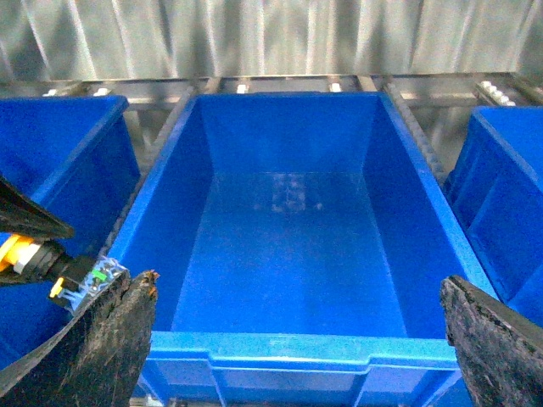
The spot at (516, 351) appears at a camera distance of 7.0 cm.
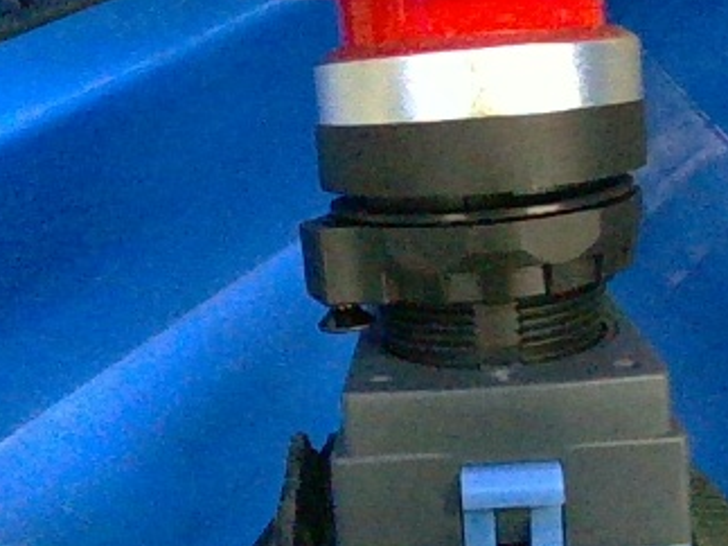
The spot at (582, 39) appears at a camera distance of 7.1 cm.
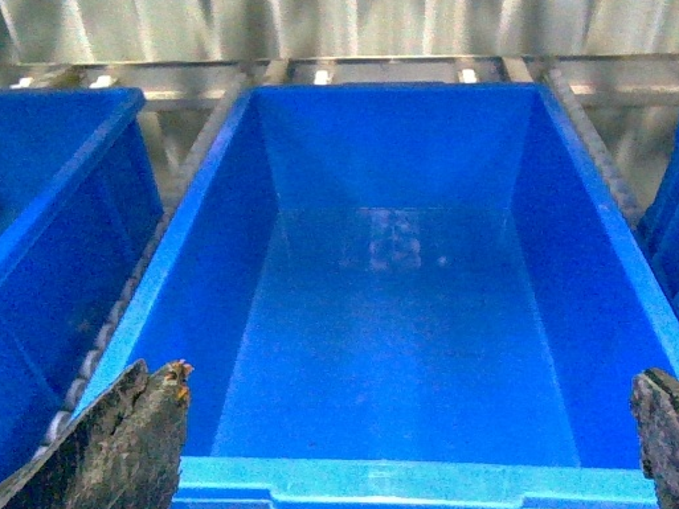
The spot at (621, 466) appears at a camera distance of 22.1 cm.
